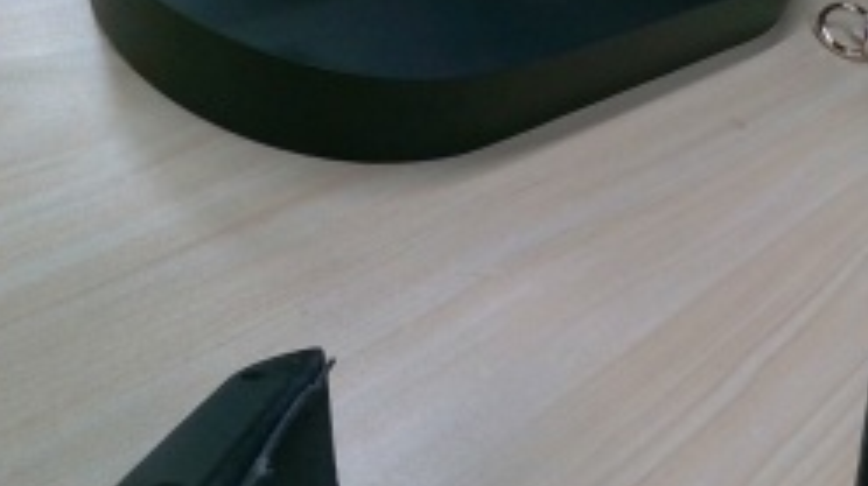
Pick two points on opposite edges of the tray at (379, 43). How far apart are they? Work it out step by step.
Real size ≈ 21.1 cm
Edge pixels: (113, 43), (733, 43)
Apparent size = 733 - 113 = 620 px
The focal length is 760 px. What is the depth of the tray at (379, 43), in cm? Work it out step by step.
Distance from the camera = focal length · real size / apparent size = 760 · 21.1 / 620 = 25.9 cm
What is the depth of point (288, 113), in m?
0.195
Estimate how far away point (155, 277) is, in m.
0.174
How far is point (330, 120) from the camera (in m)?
0.197
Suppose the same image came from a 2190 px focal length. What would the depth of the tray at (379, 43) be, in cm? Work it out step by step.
Distance from the camera = focal length · real size / apparent size = 2190 · 21.1 / 620 = 74.5 cm
